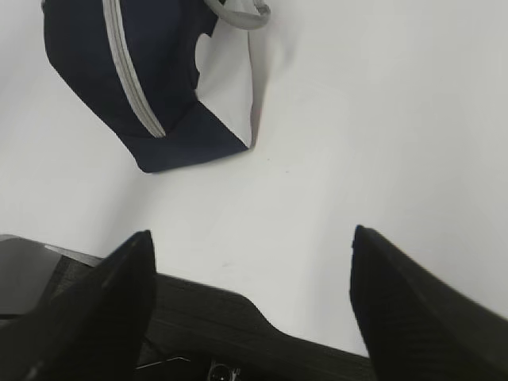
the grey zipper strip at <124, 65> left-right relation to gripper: Left
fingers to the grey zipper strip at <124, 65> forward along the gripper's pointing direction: 8.8 inches
